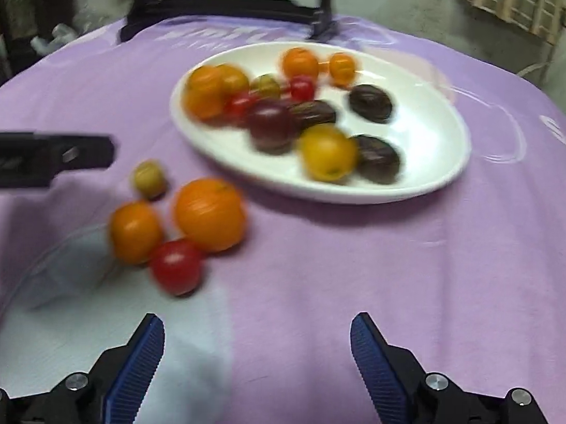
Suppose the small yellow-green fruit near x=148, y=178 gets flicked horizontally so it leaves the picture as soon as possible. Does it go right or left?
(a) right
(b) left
(b) left
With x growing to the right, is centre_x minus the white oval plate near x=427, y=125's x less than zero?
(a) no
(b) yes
(b) yes
